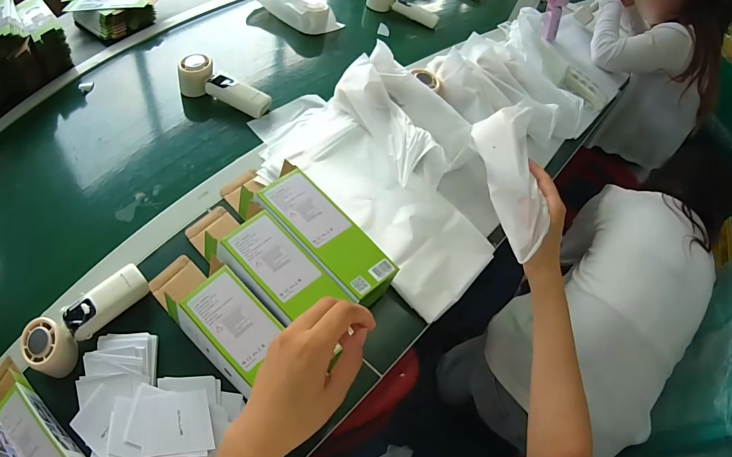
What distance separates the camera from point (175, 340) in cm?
41.1

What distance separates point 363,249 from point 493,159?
19.7 centimetres

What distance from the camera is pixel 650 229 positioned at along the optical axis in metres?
0.619

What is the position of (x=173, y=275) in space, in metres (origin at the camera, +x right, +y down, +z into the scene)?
(-0.221, 0.047, 0.445)

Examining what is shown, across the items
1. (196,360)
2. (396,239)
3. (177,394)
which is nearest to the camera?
(177,394)

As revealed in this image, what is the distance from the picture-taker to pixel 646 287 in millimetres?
542

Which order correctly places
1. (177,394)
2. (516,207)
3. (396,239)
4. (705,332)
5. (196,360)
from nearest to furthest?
(177,394) < (196,360) < (516,207) < (396,239) < (705,332)

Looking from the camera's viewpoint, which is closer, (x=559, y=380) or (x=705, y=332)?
(x=559, y=380)

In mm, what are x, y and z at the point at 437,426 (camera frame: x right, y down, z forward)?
(203, 554, 1076)

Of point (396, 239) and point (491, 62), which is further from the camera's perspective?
point (491, 62)

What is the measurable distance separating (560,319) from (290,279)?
28.7 cm

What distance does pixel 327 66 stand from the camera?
28.89 inches

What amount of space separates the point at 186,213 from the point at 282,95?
0.278m

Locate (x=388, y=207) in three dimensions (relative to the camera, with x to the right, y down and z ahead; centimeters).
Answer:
(2.8, -2.8, 54.0)

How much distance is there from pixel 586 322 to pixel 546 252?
217mm

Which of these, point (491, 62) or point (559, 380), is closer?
point (559, 380)

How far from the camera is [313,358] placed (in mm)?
267

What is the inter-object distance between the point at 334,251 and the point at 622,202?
1.971 feet

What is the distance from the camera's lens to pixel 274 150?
0.569m

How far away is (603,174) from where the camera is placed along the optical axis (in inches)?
48.67

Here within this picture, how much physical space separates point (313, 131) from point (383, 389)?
0.496 metres

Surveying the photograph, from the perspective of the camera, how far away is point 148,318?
0.416 m

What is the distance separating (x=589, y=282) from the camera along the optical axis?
0.596 m
